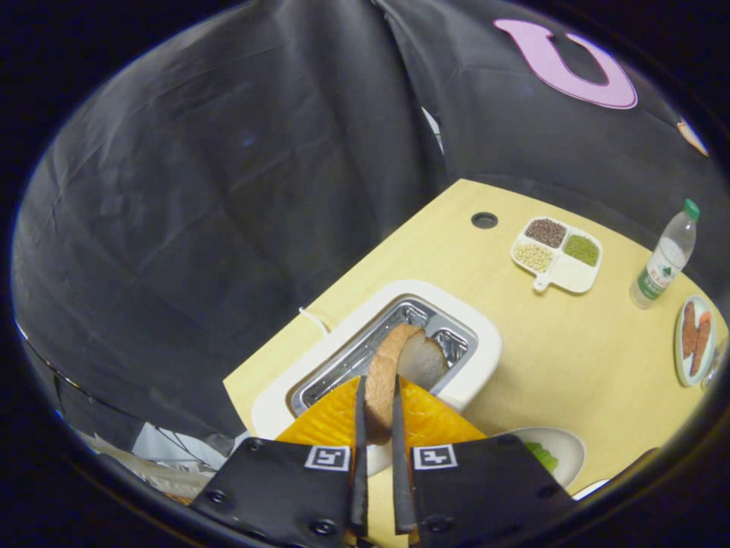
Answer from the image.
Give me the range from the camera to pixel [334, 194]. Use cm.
61.3
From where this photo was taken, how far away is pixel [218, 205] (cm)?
48.1
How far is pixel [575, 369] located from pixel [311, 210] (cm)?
65.1
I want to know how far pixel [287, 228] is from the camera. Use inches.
23.7
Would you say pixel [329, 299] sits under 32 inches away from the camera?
yes
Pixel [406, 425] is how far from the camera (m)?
0.084
